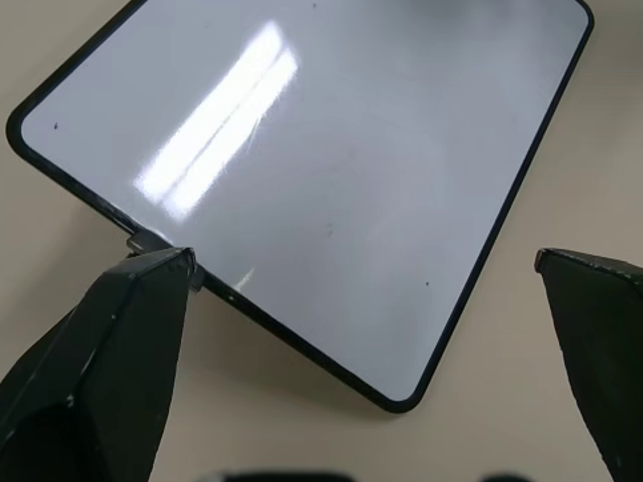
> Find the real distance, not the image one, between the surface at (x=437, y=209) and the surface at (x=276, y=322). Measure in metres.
about 0.080 m
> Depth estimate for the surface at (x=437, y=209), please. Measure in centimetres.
about 21.3 cm
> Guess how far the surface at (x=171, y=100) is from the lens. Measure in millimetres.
about 186 mm
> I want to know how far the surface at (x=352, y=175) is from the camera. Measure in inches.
about 8.1 in
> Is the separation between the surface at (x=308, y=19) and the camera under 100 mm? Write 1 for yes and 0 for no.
0
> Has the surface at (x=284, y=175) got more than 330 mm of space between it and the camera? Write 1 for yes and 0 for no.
0
